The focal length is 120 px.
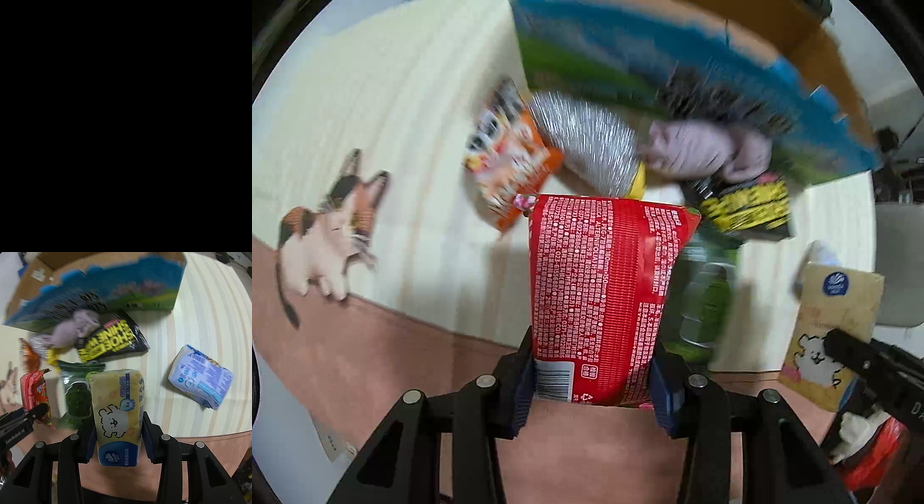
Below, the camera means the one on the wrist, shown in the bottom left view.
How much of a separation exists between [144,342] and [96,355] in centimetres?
7.6

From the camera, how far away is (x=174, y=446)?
0.06m

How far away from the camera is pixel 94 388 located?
8.4 centimetres

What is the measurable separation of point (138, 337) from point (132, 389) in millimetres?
105

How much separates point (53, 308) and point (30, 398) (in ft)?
0.55

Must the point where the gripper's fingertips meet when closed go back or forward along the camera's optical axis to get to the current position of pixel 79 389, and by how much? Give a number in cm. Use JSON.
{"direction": "forward", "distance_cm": 4.3}

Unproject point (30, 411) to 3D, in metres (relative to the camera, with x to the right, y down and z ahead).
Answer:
(-0.154, 0.053, 0.143)

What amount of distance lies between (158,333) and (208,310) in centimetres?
11.1

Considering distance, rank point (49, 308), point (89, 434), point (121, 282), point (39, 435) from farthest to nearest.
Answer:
point (39, 435)
point (49, 308)
point (121, 282)
point (89, 434)

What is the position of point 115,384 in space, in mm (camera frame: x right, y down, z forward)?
(-7, 5, 83)

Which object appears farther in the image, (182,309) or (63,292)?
(182,309)

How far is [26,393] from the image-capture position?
0.549 feet

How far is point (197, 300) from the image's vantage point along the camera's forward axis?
15.0 centimetres

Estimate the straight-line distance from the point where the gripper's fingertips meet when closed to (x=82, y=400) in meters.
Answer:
0.07

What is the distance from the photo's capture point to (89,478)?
211 millimetres

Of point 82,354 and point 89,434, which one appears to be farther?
point 82,354

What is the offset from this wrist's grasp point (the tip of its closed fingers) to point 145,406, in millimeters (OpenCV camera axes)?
(36, 1, 49)

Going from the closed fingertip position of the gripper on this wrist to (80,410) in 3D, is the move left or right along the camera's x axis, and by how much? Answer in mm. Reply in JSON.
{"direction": "left", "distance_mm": 63}

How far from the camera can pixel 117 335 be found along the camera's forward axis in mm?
168

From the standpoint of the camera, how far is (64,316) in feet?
0.61

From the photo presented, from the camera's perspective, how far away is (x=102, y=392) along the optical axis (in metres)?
0.08

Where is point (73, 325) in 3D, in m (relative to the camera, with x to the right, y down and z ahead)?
(-0.083, -0.086, 0.169)

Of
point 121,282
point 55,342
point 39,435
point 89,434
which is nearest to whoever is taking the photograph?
point 89,434

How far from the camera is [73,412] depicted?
16.8 centimetres

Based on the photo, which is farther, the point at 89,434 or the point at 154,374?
the point at 154,374

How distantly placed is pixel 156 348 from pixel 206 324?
10.2 cm

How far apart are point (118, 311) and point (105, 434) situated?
0.17m
